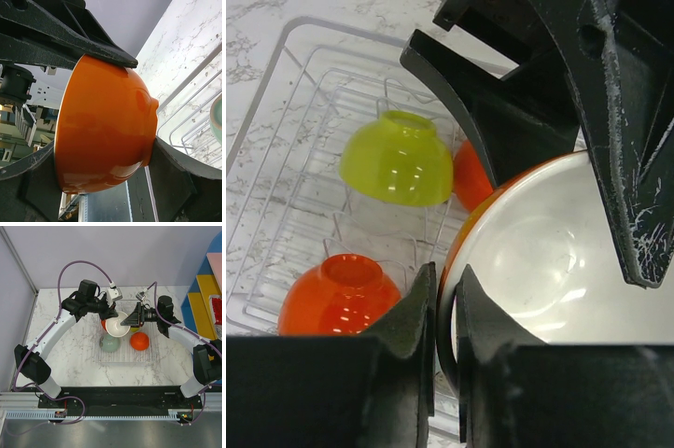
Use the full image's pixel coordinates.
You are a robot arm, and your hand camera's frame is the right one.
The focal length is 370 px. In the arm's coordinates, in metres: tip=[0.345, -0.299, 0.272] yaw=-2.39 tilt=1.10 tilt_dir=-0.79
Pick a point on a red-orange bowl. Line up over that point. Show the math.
Red-orange bowl: pixel (339, 294)
Where the gripper would land: (466, 293)
Offset right in the picture ≈ -0.097 m
Offset up in the picture ≈ -0.005 m
Picture right, in the arm's axes = (cos(yaw), sin(yaw)) = (cos(-2.39), sin(-2.39)) = (-0.731, -0.683)
Picture up, in the arm's axes = (-sin(yaw), cos(yaw)) = (0.683, -0.731)
Move = offset right × picture right + offset up × picture up = -0.097 × (-0.731, -0.683) + (-0.005) × (0.683, -0.731) = (0.067, 0.070) m
New position = tip + move = (0.345, -0.299) + (0.067, 0.070) = (0.412, -0.229) m
Distance to move = √(0.067² + 0.070²) = 0.097 m
Lined up before moving (within 0.02 m)? 0.097 ≥ 0.02, so no
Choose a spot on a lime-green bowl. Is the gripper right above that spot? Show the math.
Lime-green bowl: pixel (396, 160)
Where the gripper would land: (466, 293)
Offset right in the picture ≈ -0.054 m
Offset up in the picture ≈ 0.106 m
Picture right, in the arm's axes = (cos(yaw), sin(yaw)) = (cos(-2.39), sin(-2.39)) = (-0.731, -0.683)
Picture up, in the arm's axes = (-sin(yaw), cos(yaw)) = (0.683, -0.731)
Move = offset right × picture right + offset up × picture up = -0.054 × (-0.731, -0.683) + 0.106 × (0.683, -0.731) = (0.112, -0.041) m
New position = tip + move = (0.345, -0.299) + (0.112, -0.041) = (0.457, -0.340) m
Distance to move = √(0.112² + (-0.041)²) = 0.119 m
Lined up (within 0.02 m)? 0.119 ≥ 0.02, so no
